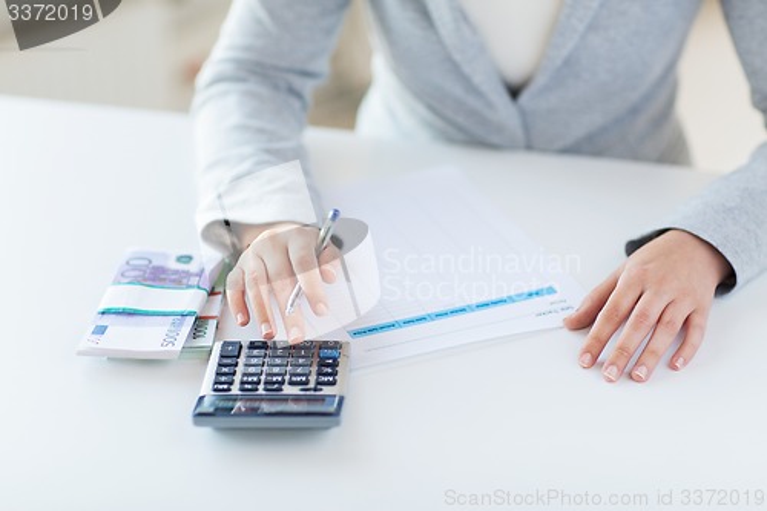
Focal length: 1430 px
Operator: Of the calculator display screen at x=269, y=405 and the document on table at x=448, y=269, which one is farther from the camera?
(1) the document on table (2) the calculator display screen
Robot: (1)
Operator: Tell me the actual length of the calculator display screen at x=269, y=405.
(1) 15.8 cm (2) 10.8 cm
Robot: (2)
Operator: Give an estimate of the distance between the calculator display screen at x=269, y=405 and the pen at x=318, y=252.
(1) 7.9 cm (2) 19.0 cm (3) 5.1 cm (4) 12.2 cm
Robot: (2)
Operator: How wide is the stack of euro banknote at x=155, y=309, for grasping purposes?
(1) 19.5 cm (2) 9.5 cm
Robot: (2)
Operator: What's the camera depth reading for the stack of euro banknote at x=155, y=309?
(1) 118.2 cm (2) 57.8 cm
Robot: (1)
